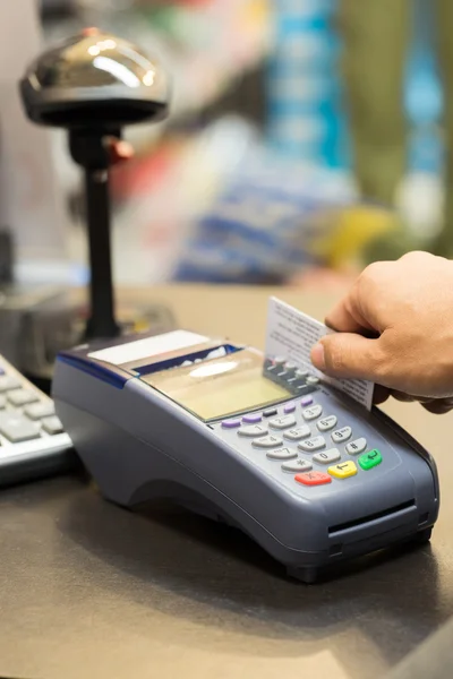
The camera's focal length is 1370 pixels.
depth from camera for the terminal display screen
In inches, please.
~23.5 inches

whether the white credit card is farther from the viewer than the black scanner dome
no

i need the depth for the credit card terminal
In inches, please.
~21.8 inches

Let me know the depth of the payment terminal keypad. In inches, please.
~22.0 inches

